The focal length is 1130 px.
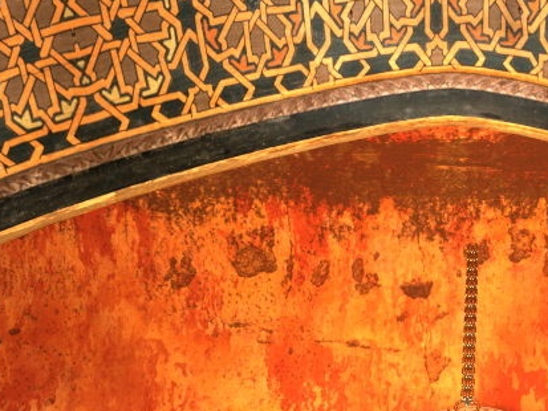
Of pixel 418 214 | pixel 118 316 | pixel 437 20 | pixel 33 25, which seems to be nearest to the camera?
pixel 33 25

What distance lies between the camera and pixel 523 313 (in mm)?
5380

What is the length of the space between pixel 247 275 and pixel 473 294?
1.21 m

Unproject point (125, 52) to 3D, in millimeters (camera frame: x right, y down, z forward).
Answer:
(-425, -449, 3538)

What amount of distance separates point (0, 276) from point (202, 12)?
268 centimetres

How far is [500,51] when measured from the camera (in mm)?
3707

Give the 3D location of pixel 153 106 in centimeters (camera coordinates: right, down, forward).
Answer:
(-36, -30, 367)

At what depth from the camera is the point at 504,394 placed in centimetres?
533

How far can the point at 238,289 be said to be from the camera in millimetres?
5628

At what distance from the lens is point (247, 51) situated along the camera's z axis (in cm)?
366

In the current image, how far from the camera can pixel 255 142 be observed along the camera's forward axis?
12.7ft

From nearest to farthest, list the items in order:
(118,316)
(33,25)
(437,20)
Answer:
(33,25) < (437,20) < (118,316)

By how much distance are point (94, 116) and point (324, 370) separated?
232 cm

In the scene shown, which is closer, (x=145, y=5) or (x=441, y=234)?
(x=145, y=5)

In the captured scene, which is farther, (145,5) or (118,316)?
(118,316)

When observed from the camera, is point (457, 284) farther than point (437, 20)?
Yes

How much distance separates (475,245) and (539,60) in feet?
5.46

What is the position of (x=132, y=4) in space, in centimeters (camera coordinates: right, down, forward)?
(-40, -58, 346)

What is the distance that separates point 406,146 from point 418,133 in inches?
5.8

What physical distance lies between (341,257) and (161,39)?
2.18 m

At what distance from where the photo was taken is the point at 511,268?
211 inches

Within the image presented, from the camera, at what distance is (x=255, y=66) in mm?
3701

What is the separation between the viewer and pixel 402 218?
536 centimetres
